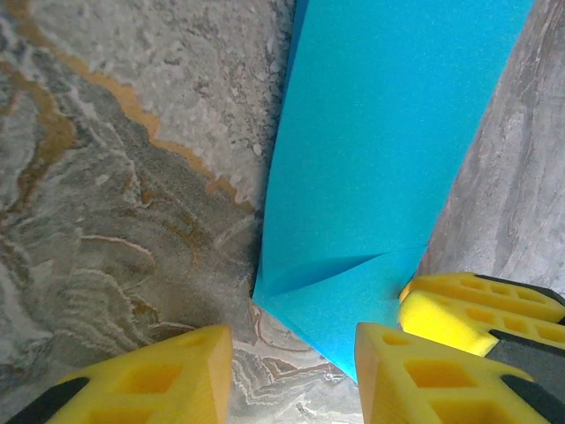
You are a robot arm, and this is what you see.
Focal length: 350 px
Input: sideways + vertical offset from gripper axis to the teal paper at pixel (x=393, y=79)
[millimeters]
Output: Move the gripper 29 mm to the right and 63 mm up.
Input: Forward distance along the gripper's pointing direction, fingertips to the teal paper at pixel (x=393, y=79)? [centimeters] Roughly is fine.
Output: About 4 cm, forward only.
